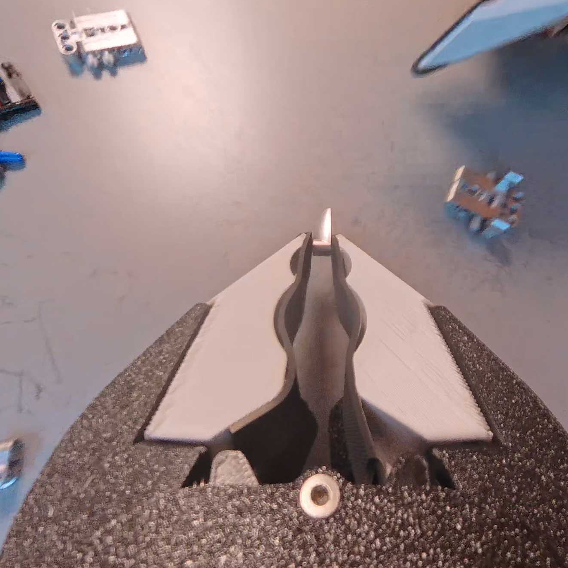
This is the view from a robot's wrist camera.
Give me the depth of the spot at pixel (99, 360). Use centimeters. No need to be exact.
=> 15 centimeters
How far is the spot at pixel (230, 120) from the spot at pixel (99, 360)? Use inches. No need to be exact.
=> 5 inches
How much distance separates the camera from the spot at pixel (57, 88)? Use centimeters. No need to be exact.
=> 19 centimeters
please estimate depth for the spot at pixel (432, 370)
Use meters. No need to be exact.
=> 0.07 meters
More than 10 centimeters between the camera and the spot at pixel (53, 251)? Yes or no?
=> Yes
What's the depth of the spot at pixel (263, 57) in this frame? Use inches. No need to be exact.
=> 8 inches
